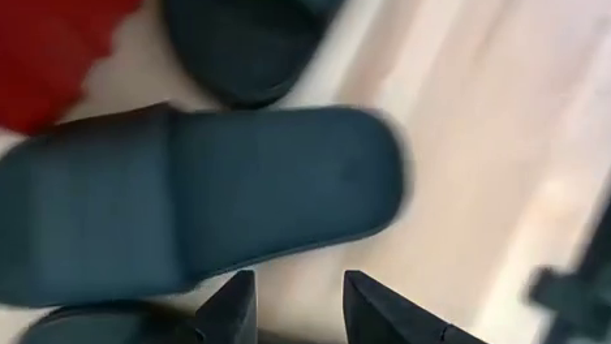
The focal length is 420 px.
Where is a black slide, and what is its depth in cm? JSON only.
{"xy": [158, 196], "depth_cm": 18.8}
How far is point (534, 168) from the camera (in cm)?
26.6
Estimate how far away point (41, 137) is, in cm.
20.9
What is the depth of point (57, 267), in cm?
19.7
